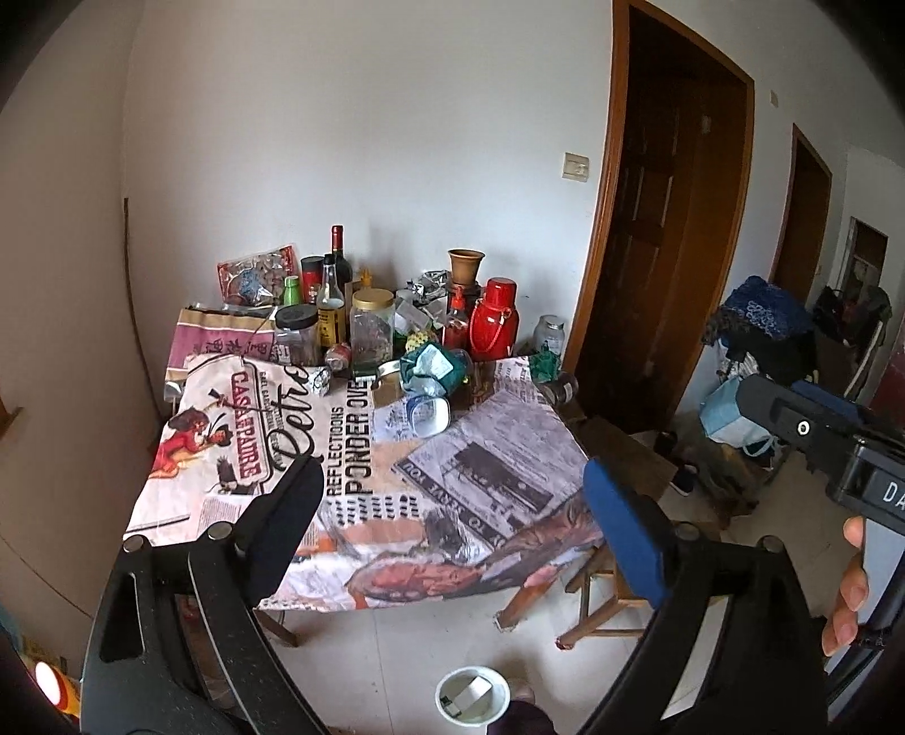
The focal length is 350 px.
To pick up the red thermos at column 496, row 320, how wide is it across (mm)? About 102 mm.
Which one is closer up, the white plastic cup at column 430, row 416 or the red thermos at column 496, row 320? The white plastic cup.
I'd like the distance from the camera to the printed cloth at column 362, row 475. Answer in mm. About 491 mm.
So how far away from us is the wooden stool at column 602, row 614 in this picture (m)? About 0.614 m.
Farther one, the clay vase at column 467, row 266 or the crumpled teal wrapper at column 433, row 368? The clay vase.
